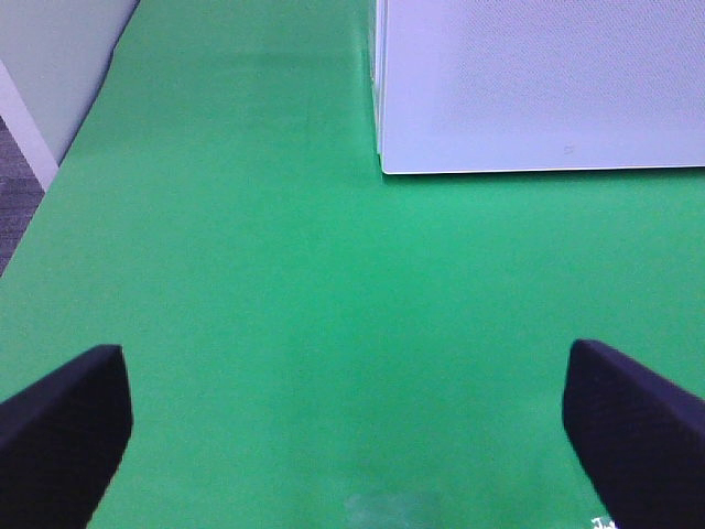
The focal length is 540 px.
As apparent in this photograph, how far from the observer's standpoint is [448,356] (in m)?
0.40

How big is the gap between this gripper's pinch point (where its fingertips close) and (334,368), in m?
0.28

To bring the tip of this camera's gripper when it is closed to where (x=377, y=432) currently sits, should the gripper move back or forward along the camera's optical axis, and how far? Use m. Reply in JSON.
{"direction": "forward", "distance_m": 0.239}

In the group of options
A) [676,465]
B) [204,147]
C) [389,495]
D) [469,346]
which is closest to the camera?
[676,465]

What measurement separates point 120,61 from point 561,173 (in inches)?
22.11

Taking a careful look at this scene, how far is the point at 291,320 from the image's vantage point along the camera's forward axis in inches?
16.65

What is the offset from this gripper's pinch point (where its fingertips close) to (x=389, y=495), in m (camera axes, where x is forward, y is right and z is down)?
(0.212, 0.024, 0.123)

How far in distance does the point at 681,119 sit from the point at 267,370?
1.363 ft

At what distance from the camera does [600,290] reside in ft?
1.41

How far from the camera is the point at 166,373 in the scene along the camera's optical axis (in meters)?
0.40

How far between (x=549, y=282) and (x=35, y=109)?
21.34 inches

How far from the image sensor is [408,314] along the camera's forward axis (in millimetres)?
421

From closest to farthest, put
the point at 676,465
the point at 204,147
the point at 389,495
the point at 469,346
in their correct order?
the point at 676,465, the point at 389,495, the point at 469,346, the point at 204,147

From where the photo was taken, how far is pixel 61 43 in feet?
2.10

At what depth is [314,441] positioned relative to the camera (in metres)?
0.36

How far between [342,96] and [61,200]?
0.32 m

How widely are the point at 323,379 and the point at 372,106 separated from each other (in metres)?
0.34

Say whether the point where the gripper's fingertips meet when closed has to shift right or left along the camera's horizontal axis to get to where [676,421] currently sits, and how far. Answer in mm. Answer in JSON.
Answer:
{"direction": "right", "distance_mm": 51}

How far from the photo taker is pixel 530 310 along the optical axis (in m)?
0.42

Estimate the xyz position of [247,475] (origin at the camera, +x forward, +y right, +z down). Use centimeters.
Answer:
(34.5, -6.5, 14.8)

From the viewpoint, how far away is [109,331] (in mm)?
425

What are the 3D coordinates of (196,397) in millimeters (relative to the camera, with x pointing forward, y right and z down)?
(383, -108, 110)

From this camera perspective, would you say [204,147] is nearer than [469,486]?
No

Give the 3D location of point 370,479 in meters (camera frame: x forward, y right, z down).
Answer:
(0.339, 0.013, 0.148)

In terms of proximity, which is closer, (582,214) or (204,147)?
(582,214)

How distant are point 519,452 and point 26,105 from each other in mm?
566

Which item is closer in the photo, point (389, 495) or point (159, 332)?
point (389, 495)
